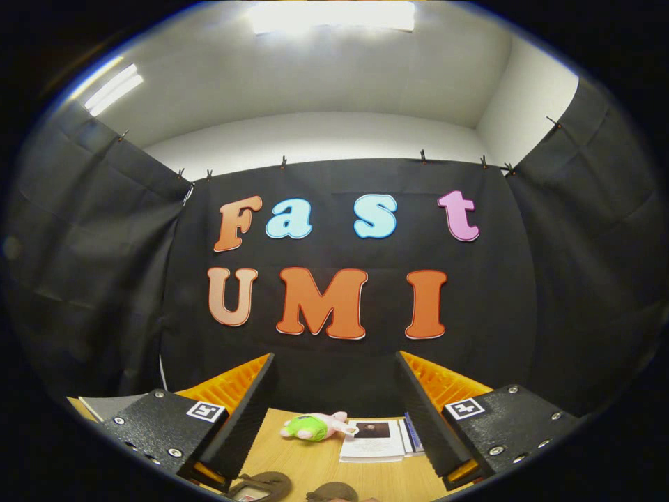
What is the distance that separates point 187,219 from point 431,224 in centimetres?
134.1

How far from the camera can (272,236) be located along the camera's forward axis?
105.3cm

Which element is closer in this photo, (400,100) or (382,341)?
(382,341)

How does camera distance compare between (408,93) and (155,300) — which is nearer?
(155,300)

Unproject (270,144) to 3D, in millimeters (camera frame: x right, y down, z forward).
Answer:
(-639, -1215, 1983)

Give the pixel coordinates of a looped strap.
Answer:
(265, 484)

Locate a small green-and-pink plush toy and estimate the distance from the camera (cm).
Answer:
(313, 426), 42.5 cm

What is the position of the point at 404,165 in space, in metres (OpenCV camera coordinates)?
(0.379, -0.538, 1.130)

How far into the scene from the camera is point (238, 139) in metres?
2.072

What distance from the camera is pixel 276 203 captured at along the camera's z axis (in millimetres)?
1137

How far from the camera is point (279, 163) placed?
4.438ft

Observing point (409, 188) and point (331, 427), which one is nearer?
point (331, 427)

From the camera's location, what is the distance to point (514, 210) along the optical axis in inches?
35.70

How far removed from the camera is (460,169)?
1079 mm

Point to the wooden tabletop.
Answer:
(303, 467)

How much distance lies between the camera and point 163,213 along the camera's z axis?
109.5 centimetres

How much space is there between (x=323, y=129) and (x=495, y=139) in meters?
1.875

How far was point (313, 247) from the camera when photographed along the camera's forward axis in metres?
0.997

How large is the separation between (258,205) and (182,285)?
63.9 cm

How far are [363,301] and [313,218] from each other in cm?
49.0
